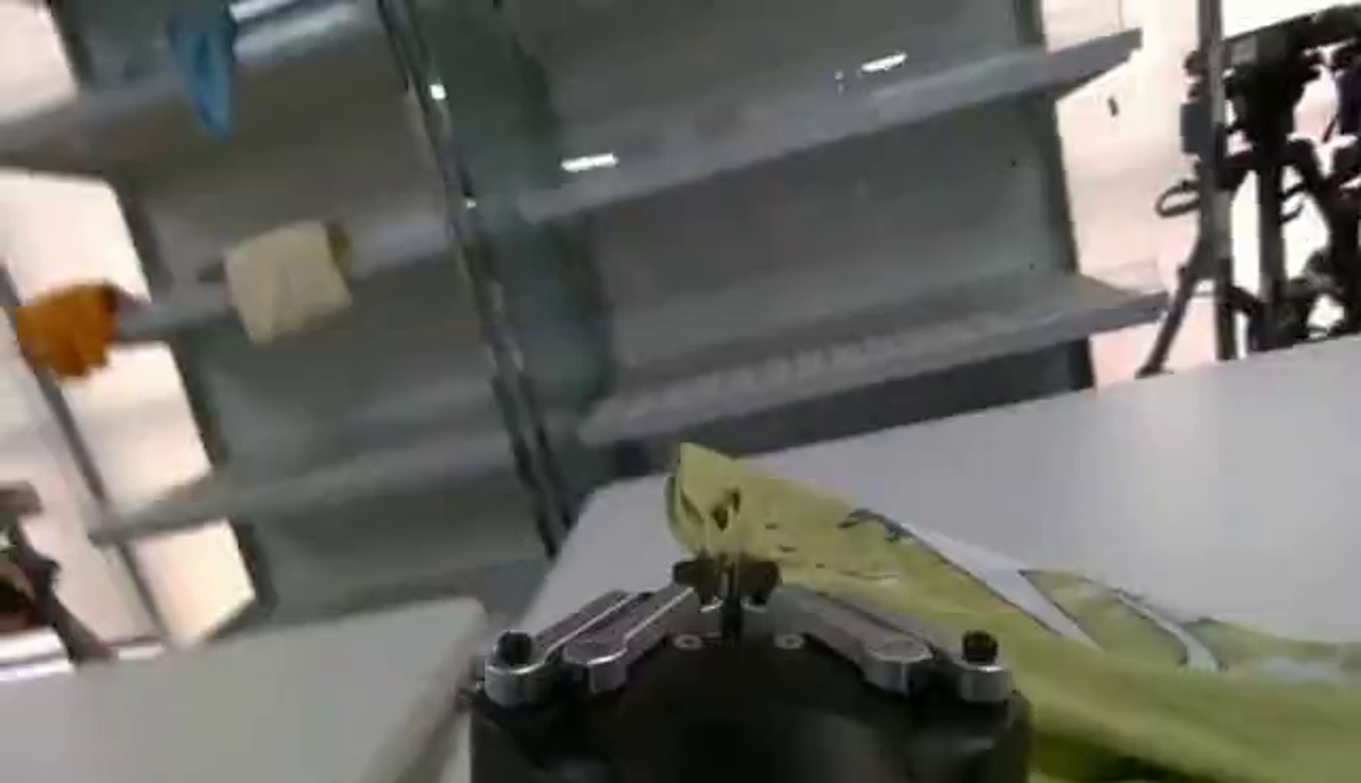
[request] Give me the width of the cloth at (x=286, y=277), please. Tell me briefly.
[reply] Probably around 20.1 centimetres.
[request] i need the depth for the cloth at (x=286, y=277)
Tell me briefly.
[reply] Approximately 111.9 centimetres.
